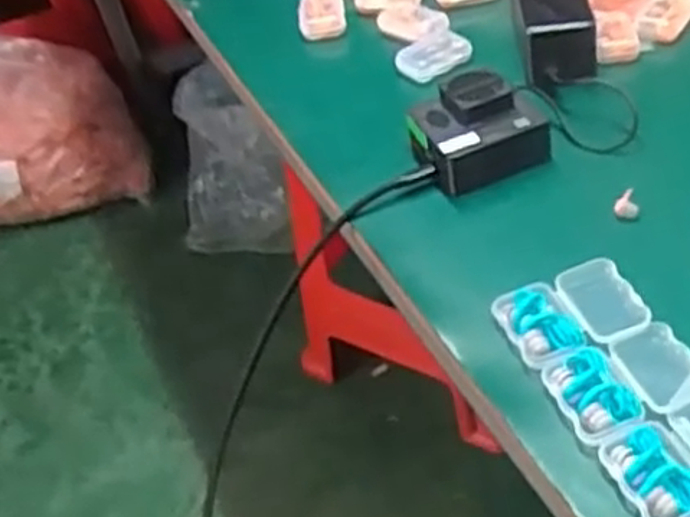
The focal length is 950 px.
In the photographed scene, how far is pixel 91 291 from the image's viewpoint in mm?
1847

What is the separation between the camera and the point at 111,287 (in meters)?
1.840

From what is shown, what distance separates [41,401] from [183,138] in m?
0.670

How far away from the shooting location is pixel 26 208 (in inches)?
77.74

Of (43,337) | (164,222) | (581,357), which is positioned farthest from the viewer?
(164,222)

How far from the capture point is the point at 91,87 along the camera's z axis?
7.019 ft

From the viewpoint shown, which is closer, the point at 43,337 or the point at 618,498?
the point at 618,498

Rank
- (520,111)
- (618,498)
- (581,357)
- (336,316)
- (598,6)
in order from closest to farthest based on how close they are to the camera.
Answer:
(618,498)
(581,357)
(520,111)
(598,6)
(336,316)

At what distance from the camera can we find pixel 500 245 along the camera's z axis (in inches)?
22.97

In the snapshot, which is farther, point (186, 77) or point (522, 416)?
point (186, 77)

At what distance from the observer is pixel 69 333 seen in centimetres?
176.8

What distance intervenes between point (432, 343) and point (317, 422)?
978 millimetres

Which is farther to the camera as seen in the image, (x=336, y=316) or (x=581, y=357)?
(x=336, y=316)

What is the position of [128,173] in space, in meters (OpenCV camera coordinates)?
(-0.403, -0.166, 1.943)

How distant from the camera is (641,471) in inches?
16.84

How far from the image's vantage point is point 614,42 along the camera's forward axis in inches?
27.70

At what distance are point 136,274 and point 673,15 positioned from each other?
1.313 m

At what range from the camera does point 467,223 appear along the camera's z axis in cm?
60.4

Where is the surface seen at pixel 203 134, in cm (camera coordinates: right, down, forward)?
(-27.7, -25.5, 203.2)

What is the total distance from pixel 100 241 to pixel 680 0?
1.418 m

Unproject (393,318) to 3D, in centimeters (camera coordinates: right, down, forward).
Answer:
(7.6, 8.8, 139.3)

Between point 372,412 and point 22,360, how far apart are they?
633 mm

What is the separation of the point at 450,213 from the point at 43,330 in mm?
1316
